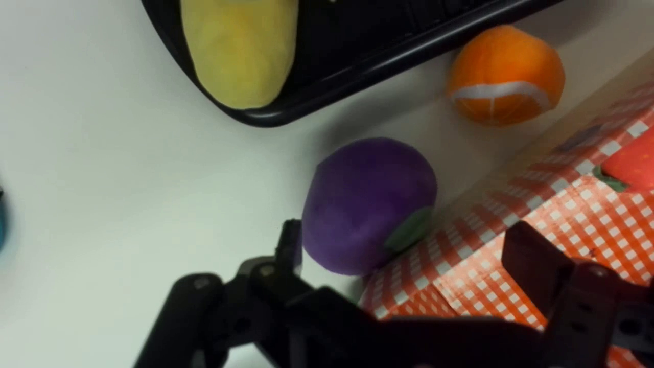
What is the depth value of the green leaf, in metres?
about 0.202 meters
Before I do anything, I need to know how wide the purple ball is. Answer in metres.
about 0.065 meters
